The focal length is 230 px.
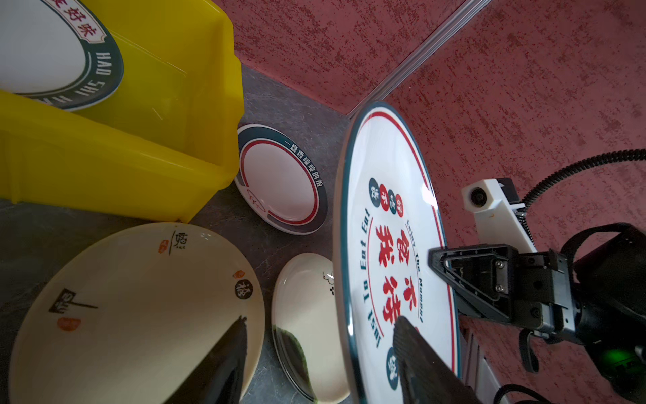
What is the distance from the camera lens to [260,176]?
0.33 meters

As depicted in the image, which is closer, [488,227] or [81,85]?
[81,85]

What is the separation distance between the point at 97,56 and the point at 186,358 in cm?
27.6

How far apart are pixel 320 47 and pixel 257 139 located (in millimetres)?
319

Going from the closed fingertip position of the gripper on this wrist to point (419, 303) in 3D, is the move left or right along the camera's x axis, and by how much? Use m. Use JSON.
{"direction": "right", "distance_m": 0.077}

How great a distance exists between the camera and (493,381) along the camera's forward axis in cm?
59.9

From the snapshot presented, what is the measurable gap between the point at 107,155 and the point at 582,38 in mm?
863

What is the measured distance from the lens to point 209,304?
0.674 ft

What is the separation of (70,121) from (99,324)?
0.12 meters

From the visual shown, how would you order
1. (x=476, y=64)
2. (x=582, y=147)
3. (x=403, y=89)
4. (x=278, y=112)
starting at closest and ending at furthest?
(x=278, y=112)
(x=582, y=147)
(x=476, y=64)
(x=403, y=89)

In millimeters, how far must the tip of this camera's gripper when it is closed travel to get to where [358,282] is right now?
27

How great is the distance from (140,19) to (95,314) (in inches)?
11.47

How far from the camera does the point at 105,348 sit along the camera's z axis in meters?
0.15

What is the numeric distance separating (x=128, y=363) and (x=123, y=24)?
32.5 centimetres

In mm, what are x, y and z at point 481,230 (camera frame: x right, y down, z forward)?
(185, 32, 262)

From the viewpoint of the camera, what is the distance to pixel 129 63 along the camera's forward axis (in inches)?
10.18

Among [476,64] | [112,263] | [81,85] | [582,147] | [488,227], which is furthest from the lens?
[476,64]

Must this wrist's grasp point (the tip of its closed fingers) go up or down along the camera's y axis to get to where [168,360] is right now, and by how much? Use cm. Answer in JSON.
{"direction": "down", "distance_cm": 6.1}

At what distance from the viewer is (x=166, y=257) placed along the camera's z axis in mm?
196

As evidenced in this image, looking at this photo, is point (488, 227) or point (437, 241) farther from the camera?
point (488, 227)

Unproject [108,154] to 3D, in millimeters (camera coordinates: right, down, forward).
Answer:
(-118, -24, 126)

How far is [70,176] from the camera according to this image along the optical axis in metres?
0.15

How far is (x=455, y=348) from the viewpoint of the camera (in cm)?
19.9

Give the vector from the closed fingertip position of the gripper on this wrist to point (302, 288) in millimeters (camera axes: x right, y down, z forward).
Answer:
(-22, 54, 195)

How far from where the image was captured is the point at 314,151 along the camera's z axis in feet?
1.62

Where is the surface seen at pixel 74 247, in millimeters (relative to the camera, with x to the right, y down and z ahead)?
(-178, 32, 164)

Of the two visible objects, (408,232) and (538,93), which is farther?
(538,93)
